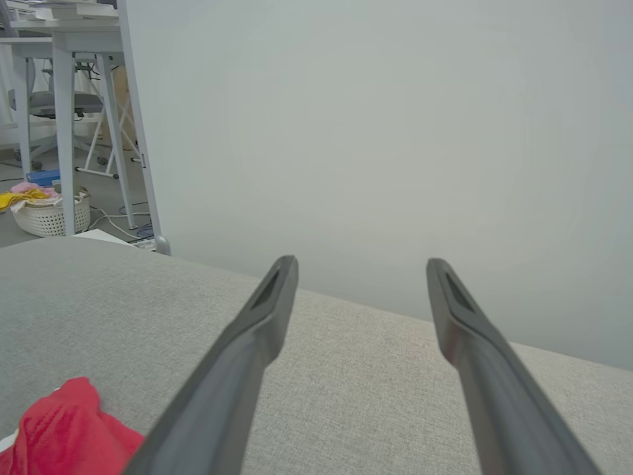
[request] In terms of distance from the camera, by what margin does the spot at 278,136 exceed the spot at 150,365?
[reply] 31.5 centimetres
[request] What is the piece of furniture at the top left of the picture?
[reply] A white table or desk.
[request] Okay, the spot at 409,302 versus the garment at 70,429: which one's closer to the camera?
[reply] the garment at 70,429
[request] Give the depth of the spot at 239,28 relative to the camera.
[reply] 59.8 centimetres
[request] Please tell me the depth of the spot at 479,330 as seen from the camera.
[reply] 7.4 centimetres
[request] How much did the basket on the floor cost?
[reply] The photo can't tell me what the basket cost.
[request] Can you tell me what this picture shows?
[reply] Two gripper fingers reach over a grey surface with a red cloth at the lower left, in front of a plain white panel, with a table, a chair and a basket of cloth items in the background.
